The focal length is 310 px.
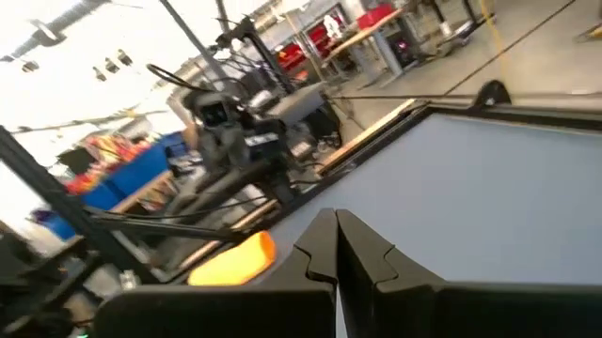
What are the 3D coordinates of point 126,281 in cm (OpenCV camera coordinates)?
(-36.9, 23.0, 62.9)

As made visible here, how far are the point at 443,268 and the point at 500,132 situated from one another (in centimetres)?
26.4

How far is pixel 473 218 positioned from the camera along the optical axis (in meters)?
0.36

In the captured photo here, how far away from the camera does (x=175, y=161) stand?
498 mm

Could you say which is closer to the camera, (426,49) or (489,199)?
(489,199)

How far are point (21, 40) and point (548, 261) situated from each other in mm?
4066

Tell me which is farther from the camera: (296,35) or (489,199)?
(296,35)

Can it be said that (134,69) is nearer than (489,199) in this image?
No

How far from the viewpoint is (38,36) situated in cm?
287.4

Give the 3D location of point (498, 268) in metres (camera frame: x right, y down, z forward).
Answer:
(0.187, 0.094, 0.293)

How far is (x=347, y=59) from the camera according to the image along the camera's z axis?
3.92 meters

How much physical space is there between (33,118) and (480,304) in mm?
4008

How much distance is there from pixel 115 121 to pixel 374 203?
126.02 inches

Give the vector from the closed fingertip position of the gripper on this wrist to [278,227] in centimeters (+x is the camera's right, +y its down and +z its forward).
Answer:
(-6.5, 10.3, 54.2)

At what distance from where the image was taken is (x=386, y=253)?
72mm

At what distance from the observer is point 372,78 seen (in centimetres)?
391.7

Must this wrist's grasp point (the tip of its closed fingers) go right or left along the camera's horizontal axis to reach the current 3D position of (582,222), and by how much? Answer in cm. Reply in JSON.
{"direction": "right", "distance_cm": 24.7}

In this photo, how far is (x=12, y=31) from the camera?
2.82 meters

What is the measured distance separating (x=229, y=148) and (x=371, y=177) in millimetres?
278

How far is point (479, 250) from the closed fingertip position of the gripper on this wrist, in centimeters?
28.3

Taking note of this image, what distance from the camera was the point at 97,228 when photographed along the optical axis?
600mm

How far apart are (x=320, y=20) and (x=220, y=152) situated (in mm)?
3661

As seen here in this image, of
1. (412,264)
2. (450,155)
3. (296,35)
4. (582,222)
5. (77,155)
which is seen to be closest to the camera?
(412,264)

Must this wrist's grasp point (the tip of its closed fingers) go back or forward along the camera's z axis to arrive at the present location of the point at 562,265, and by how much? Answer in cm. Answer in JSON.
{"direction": "forward", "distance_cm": 15.1}

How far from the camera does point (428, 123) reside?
658mm

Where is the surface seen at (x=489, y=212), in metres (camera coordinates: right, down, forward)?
(0.215, 0.049, 0.354)

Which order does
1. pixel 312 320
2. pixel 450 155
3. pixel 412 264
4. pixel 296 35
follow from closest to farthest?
pixel 312 320 → pixel 412 264 → pixel 450 155 → pixel 296 35
